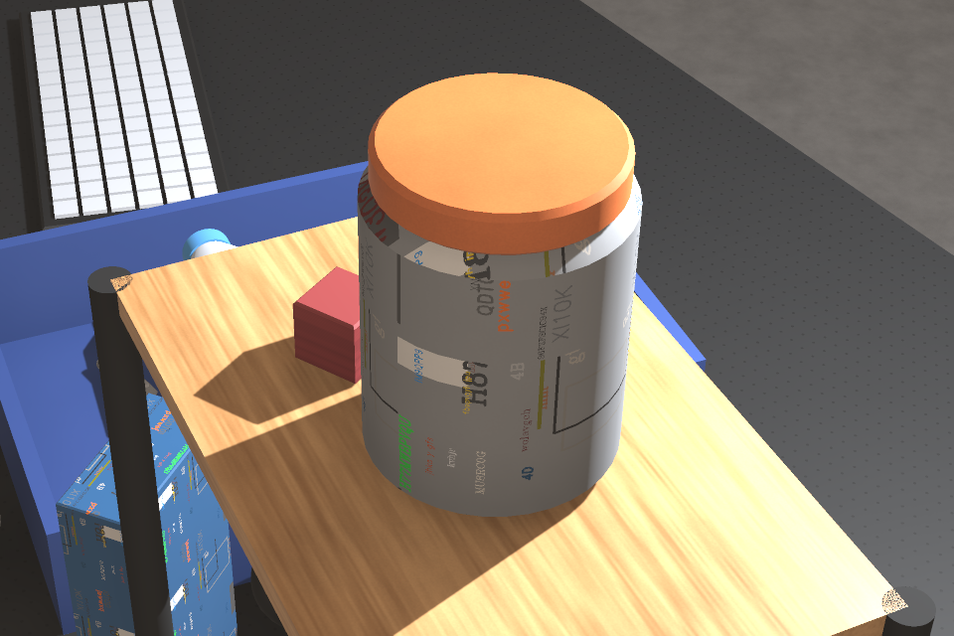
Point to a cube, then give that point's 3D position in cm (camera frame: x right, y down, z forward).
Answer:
[330,325], at (-5.1, 0.3, 65.2)

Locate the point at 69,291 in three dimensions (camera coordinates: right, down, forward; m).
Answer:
(-0.256, -0.017, 1.181)

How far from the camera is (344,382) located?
66.4cm

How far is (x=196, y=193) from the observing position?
129.3cm

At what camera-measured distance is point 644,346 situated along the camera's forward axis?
68.3 cm

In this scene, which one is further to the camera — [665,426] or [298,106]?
[298,106]

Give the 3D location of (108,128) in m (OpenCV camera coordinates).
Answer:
(-0.265, -0.137, 1.354)

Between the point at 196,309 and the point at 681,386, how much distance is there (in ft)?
0.592

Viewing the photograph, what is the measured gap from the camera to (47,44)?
1445mm

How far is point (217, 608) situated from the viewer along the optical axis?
954 mm

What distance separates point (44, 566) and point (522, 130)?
546mm

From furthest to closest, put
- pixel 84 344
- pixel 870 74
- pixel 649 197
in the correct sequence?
pixel 870 74 > pixel 649 197 > pixel 84 344

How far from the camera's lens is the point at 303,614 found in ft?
1.895

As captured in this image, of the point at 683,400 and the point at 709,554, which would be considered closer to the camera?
the point at 709,554

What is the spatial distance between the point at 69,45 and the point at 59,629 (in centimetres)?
58.7

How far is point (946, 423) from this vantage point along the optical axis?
3.770 ft

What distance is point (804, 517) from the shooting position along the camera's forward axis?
0.616 m

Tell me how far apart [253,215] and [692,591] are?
66.7 centimetres
